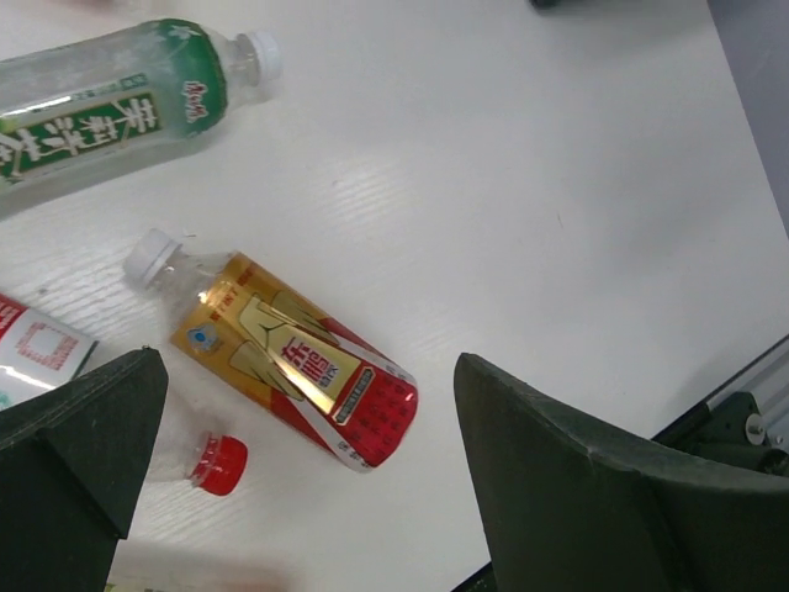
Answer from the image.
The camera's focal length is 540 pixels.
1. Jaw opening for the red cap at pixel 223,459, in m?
0.023 meters
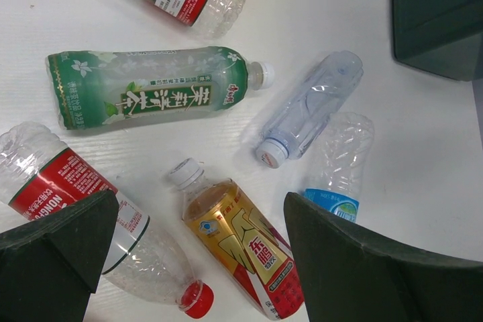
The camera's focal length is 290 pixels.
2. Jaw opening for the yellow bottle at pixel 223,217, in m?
0.061 meters
